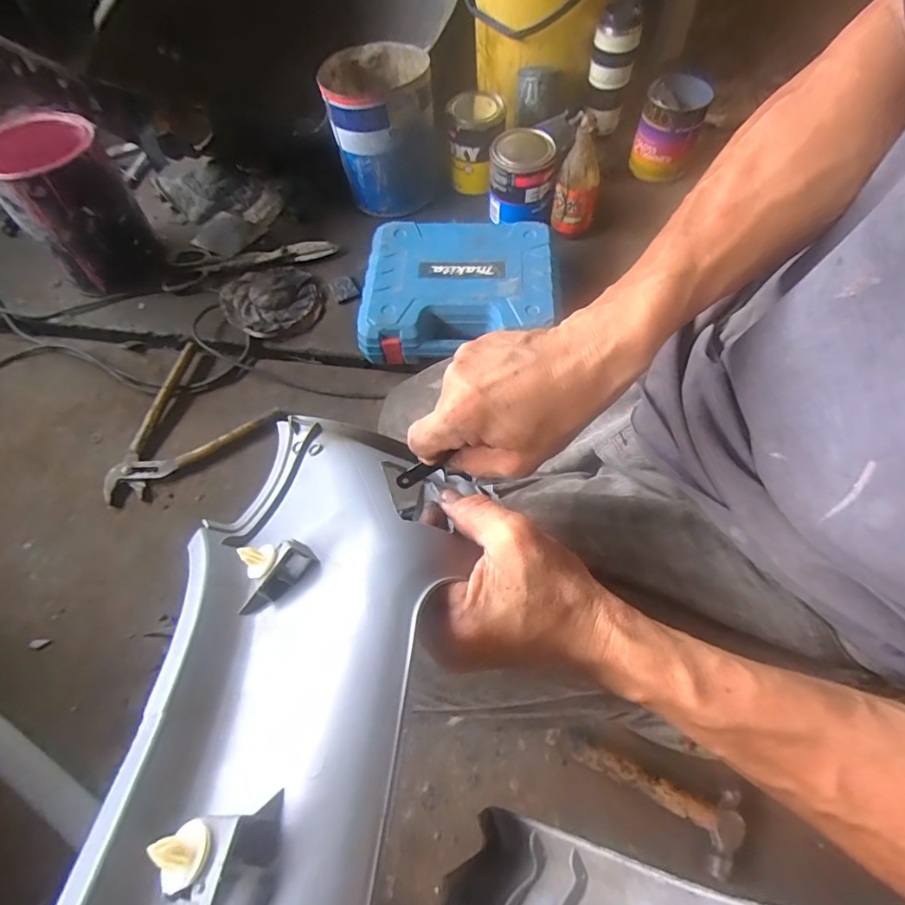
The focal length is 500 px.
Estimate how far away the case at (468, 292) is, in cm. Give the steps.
Edge pixels: (362, 292), (556, 292)
Physical size parallel to the image plane ≈ 29.8 cm
Size in the image = 556 - 362 = 194 px
Depth = focal length × physical size / size in the image = 500 × 29.8 / 194 = 76.8 cm
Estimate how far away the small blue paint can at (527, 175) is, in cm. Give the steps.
Edge pixels: (521, 127), (521, 221)
Physical size parallel to the image plane ≈ 15.7 cm
Size in the image = 221 - 127 = 94 px
Depth = focal length × physical size / size in the image = 500 × 15.7 / 94 = 83.5 cm
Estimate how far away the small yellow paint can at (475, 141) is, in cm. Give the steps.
Edge pixels: (475, 90), (475, 196)
Physical size parallel to the image plane ≈ 19.1 cm
Size in the image = 196 - 90 = 106 px
Depth = focal length × physical size / size in the image = 500 × 19.1 / 106 = 90.1 cm
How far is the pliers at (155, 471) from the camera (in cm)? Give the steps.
Edge pixels: (104, 500), (283, 413)
Physical size parallel to the image plane ≈ 28.0 cm
Size in the image = √((283 - 104)² + (500 - 413)²) = 199 px
Depth = focal length × physical size / size in the image = 500 × 28.0 / 199 = 70.4 cm
